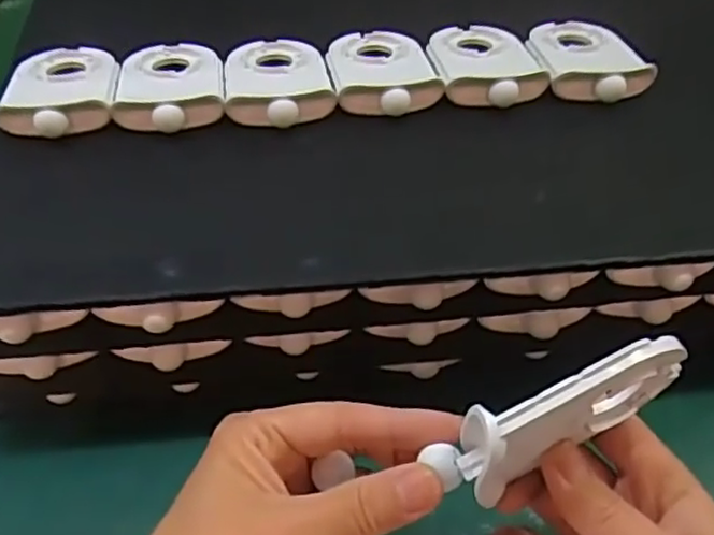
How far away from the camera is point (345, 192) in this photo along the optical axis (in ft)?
1.260

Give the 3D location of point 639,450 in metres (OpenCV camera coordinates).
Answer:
(0.105, 0.068, 0.273)

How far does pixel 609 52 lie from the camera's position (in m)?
0.440

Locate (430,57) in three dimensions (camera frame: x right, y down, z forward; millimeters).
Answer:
(44, -125, 438)

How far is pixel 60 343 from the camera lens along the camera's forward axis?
0.331 meters

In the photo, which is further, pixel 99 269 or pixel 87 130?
pixel 87 130

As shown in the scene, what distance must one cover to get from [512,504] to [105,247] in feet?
0.694

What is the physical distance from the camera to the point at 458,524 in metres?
0.333

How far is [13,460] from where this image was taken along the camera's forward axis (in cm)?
36.0

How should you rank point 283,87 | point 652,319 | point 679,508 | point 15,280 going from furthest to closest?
point 283,87
point 652,319
point 15,280
point 679,508

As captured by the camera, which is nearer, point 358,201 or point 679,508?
point 679,508

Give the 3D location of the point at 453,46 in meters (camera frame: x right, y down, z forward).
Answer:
(0.059, -0.135, 0.449)

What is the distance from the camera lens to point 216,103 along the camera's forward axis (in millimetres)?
395

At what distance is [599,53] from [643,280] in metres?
0.161

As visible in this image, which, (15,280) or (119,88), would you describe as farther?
(119,88)

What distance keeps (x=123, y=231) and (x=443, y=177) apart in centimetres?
16.6

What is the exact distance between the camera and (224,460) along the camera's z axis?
25.7 cm

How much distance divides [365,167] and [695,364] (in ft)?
0.663

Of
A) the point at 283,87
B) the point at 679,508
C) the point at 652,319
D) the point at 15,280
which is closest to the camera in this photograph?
the point at 679,508

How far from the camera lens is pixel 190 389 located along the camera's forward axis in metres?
0.368

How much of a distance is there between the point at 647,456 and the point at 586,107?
217 millimetres

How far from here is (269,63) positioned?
43.2 centimetres

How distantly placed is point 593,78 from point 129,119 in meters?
0.255
